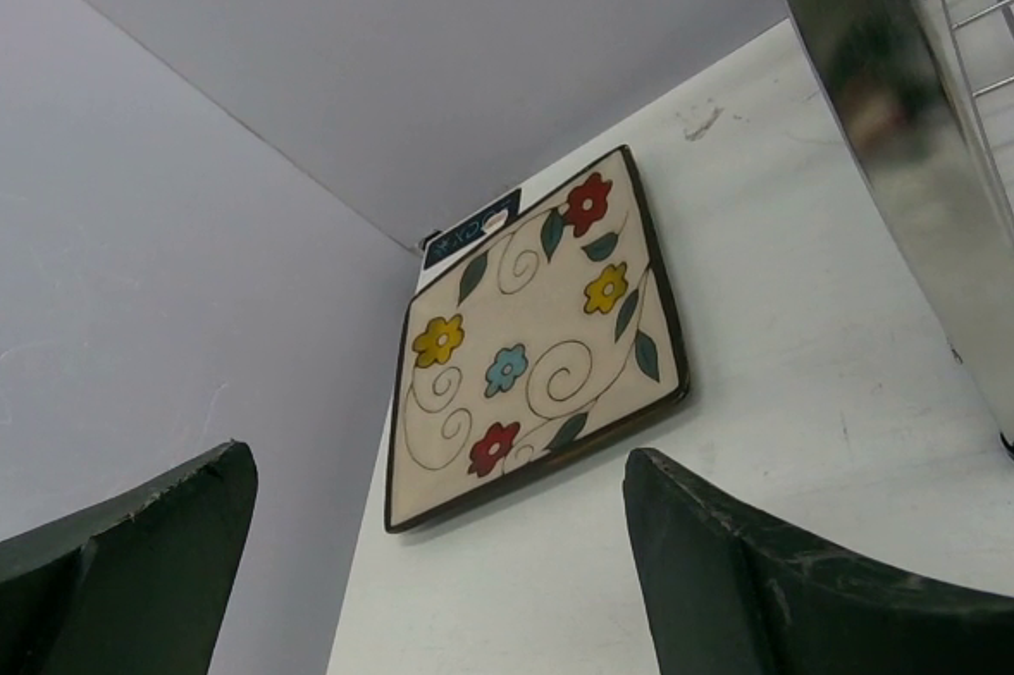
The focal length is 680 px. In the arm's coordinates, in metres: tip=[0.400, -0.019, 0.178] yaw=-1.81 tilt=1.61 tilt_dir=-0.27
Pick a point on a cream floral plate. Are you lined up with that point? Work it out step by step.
Cream floral plate: pixel (544, 345)
Spot straight below the gripper: (763, 664)
Error right in the image ≈ -0.072 m
Error up in the image ≈ 0.205 m
Image right, in the arm's axes = (cos(yaw), sin(yaw)) = (cos(-1.81), sin(-1.81)) = (-0.237, -0.972)
Image up, in the arm's axes = (-sin(yaw), cos(yaw)) = (0.972, -0.237)
Move = error right × image right + error up × image up = -0.072 × (-0.237, -0.972) + 0.205 × (0.972, -0.237) = (0.216, 0.021) m
Goal = tip + move = (0.400, -0.019) + (0.216, 0.021) = (0.616, 0.002) m
Distance to move = √(0.216² + 0.021²) = 0.217 m
Lined up (within 0.02 m)? 0.217 ≥ 0.02, so no
